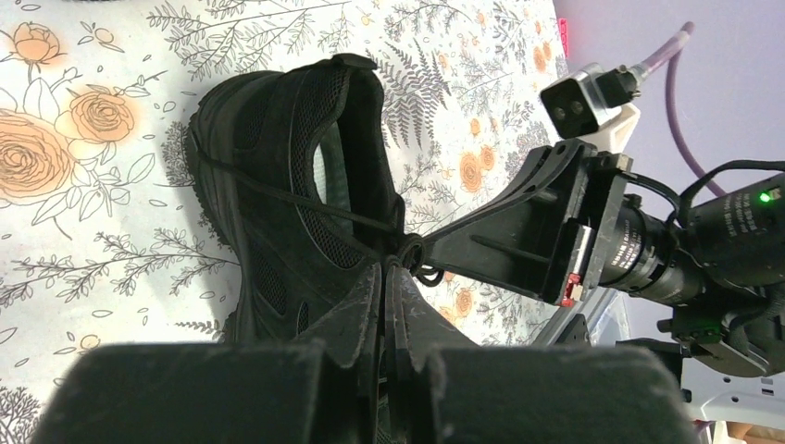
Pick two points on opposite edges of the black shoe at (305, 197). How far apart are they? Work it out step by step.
Physical size ≈ 10.7 cm
Edge pixels: (210, 219), (391, 179)
Size in pixels = √((391 − 210)² + (219 − 179)²) = 185 px
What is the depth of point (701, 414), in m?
0.40
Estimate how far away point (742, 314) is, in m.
0.26
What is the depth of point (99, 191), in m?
0.20
